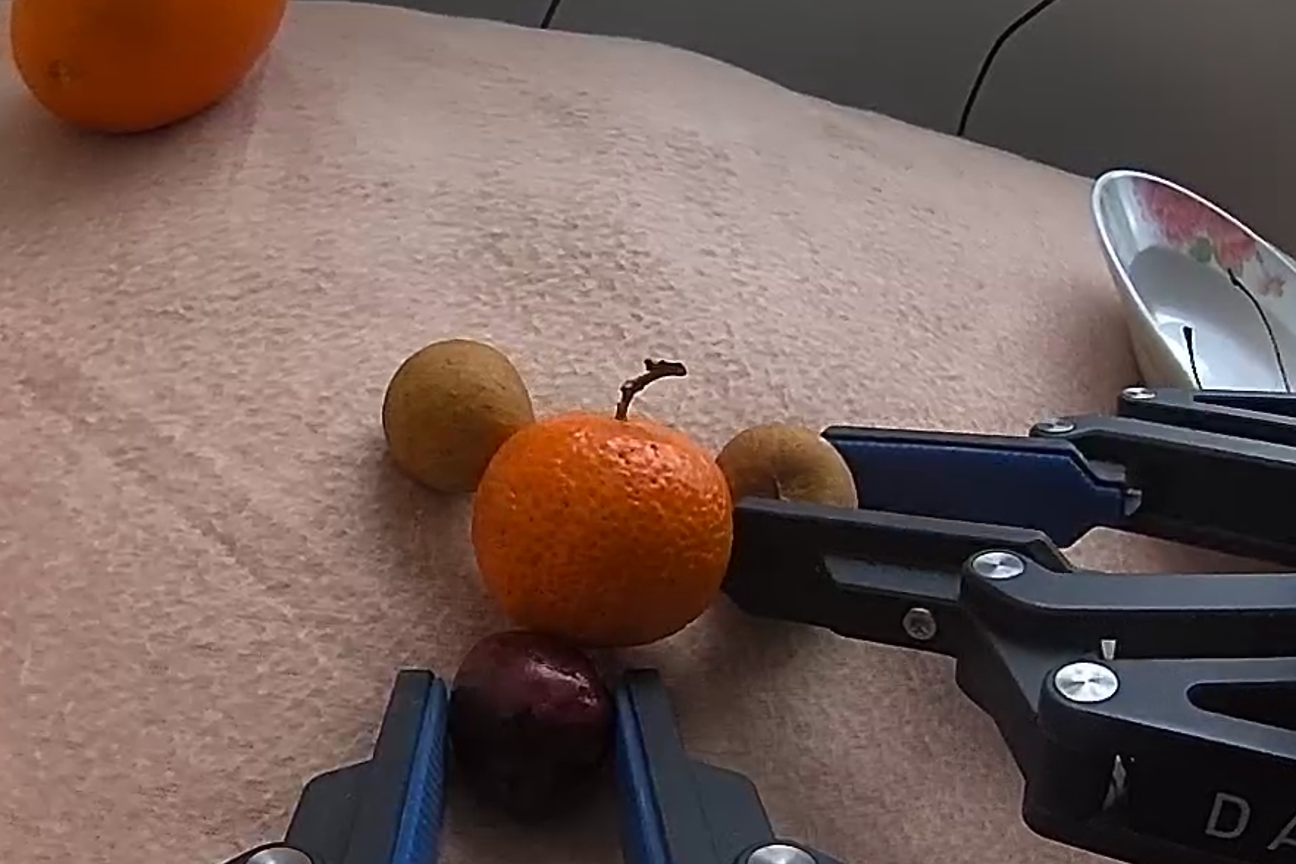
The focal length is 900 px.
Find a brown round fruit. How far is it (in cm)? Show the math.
Position in the image: (460, 394)
Endpoints: (402, 469), (499, 353)
Size in pixels = √((499 - 402)² + (469 - 353)²) = 151 px
True size ≈ 2.4 cm
Distance = focal length · true size / size in pixels = 900 · 2.4 / 151 = 14.3 cm
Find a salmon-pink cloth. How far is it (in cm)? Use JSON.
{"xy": [109, 573], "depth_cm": 12.4}
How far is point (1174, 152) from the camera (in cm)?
45.9
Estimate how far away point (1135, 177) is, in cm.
24.6
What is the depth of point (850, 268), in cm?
21.9
